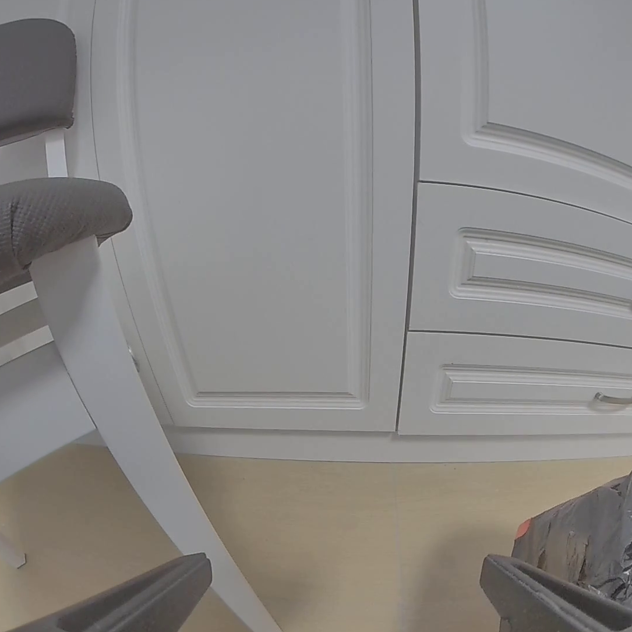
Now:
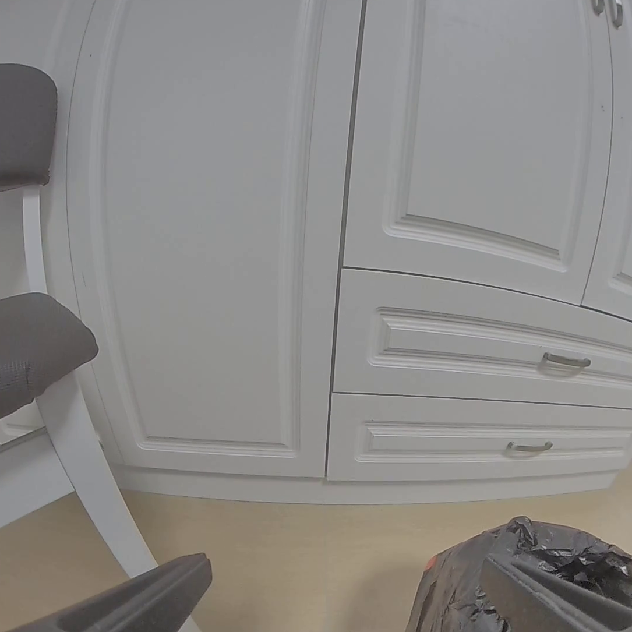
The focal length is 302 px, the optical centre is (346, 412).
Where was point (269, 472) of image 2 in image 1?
[334, 426]
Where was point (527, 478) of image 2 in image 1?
[609, 435]
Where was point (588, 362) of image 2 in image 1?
out of view
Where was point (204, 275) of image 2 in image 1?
[255, 200]
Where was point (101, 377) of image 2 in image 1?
[143, 327]
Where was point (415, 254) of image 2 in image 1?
[499, 168]
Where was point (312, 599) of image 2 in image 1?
[385, 566]
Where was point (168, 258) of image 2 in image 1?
[212, 186]
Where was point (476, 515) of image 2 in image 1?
[555, 475]
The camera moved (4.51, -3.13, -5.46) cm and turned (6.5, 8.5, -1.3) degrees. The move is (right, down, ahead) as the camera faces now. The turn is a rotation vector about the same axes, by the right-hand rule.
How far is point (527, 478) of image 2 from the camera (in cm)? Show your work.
Match in image 1: (609, 435)
Lens distortion: too large to triangulate
Estimated depth ≈ 60.4 cm
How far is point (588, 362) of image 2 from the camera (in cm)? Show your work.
Match in image 1: out of view, so can't triangulate
Estimated depth ≈ 44.2 cm
